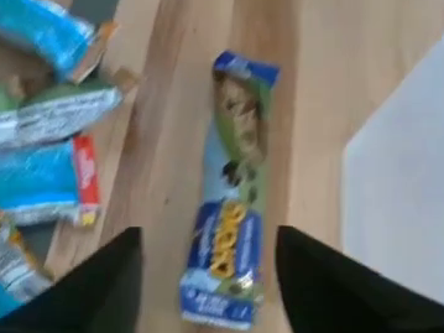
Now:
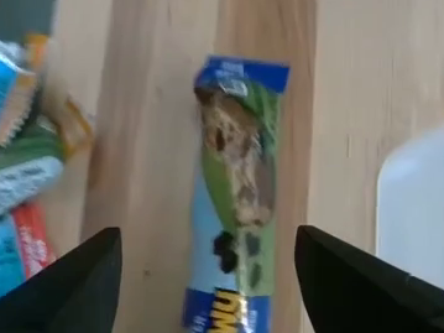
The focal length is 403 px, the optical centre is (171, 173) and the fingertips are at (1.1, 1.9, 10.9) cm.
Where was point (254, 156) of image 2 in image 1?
[254, 115]
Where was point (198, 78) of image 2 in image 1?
[215, 64]
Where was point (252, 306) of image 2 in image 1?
[250, 215]
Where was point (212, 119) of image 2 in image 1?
[223, 90]
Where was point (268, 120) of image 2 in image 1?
[263, 98]
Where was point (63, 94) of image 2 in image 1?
[117, 66]
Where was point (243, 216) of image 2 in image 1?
[244, 151]
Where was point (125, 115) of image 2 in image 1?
[158, 94]
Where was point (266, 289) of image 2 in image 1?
[260, 205]
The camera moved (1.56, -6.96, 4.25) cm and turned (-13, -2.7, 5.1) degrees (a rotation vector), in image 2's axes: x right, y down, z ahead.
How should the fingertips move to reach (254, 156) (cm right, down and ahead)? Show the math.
Match in image 1: (254, 115)
Lens distortion: small
Without the rotation = (254, 115) rotated by (13, 2.7, -5.1) degrees = (270, 7)
Parallax in y = 7 - 156 = -149 px
Pixels from centre = 7 - 173 = -166 px
Depth = (focal length * move down - pixels from centre * move ahead) / parallax = (403 * (-6.96) - (-166) * 4.25) / (-149) = (-2804.88 - (-705.5)) / (-149) = -2099.38 / (-149) = 14.1 cm
Right of the camera = (x - centre x) * depth / focal length = (254 - 171) * 14.1 / 403 = 2.9 cm
Down from the camera = (y - centre y) * depth / focal length = (156 - 173) * 14.1 / 403 = -0.6 cm
From the fingertips = (right, down, depth) - fingertips = (2.9, -0.6, 14.1) - (1.1, 1.9, 10.9) = (1.8, -2.5, 3.2) cm
Between the fingers? no
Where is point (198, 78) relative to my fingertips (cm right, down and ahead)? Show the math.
Match in image 1: (215, 64)
Lens distortion: small
Without the rotation = (215, 64) rotated by (13, 2.7, -5.1) degrees = (224, -48)
Parallax in y = -48 - 78 = -126 px
Pixels from centre = -48 - 173 = -221 px
Depth = (focal length * move down - pixels from centre * move ahead) / parallax = (403 * (-6.96) - (-221) * 4.25) / (-126) = (-2804.88 - (-939.25)) / (-126) = -1865.63 / (-126) = 14.8 cm
Right of the camera = (x - centre x) * depth / focal length = (198 - 171) * 14.8 / 403 = 1.0 cm
Down from the camera = (y - centre y) * depth / focal length = (78 - 173) * 14.8 / 403 = -3.5 cm
From the fingertips = (right, down, depth) - fingertips = (1.0, -3.5, 14.8) - (1.1, 1.9, 10.9) = (-0.1, -5.4, 3.9) cm
Between the fingers? no
